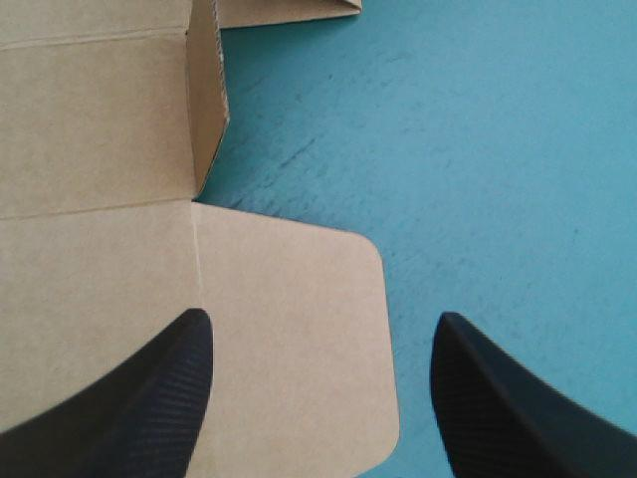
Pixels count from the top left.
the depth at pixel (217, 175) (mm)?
279
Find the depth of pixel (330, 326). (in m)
0.276
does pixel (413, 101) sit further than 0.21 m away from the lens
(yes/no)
yes
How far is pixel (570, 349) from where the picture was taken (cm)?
28.6
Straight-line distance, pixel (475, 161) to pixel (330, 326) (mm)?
128
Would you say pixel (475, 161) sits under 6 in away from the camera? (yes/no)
no
